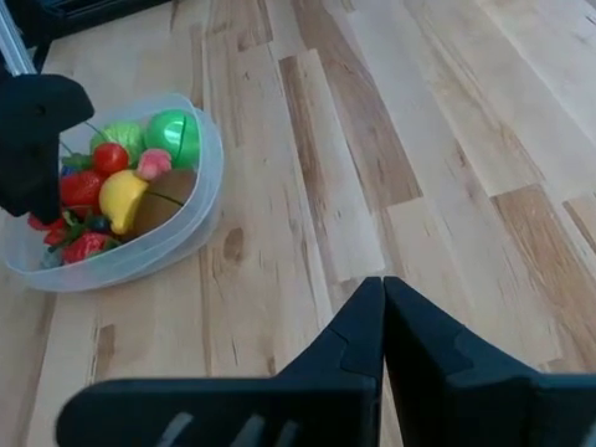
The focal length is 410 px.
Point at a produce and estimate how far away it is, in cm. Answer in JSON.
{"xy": [123, 186], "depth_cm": 30.8}
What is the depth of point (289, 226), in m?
0.321
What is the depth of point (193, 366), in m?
0.273
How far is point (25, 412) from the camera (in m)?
0.276
